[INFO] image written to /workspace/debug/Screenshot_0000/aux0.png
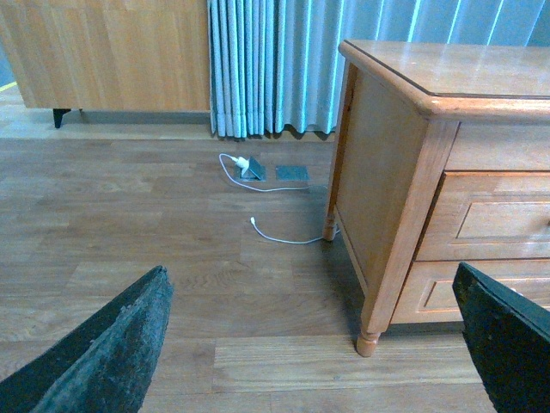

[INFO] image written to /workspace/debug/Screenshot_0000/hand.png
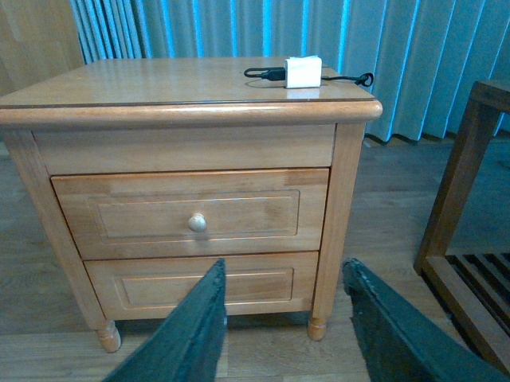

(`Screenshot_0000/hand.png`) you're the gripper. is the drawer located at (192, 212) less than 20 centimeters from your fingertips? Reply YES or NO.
NO

